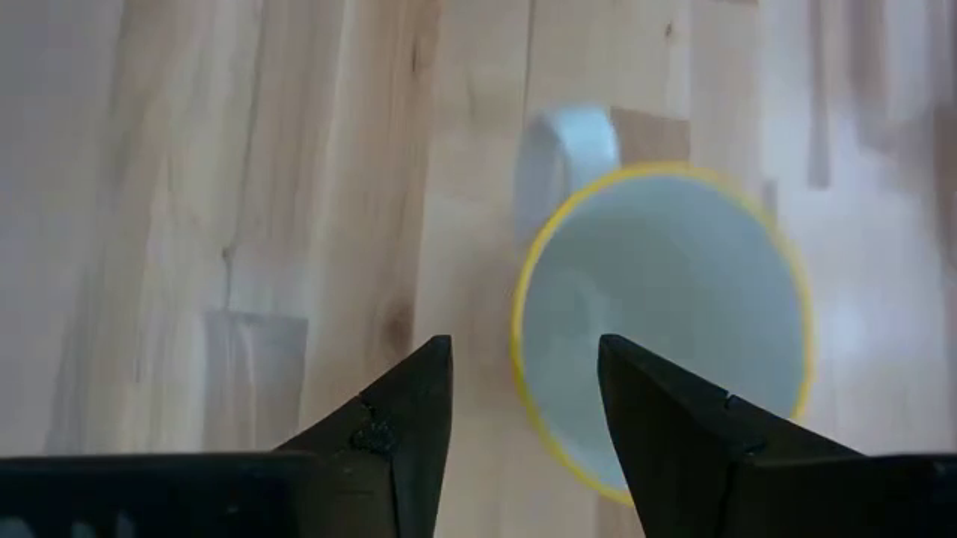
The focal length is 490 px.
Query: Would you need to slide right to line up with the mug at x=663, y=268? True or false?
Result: true
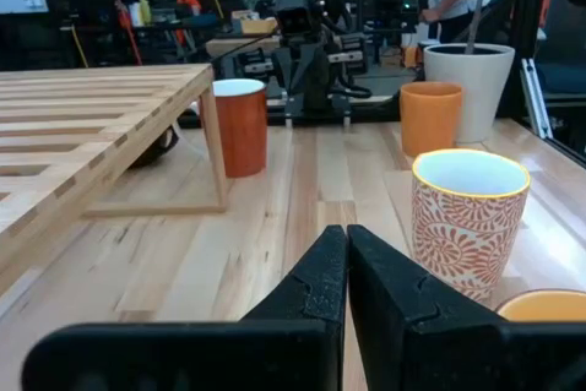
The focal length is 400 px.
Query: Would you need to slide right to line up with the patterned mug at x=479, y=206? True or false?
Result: true
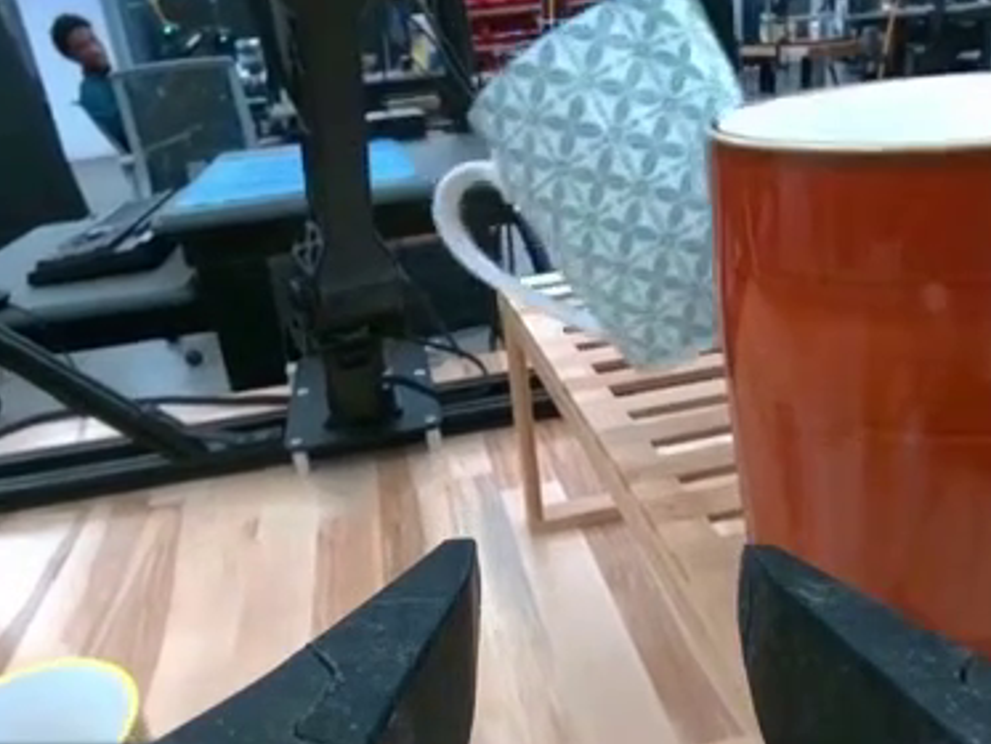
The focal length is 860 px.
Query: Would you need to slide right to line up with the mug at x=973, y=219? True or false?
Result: true
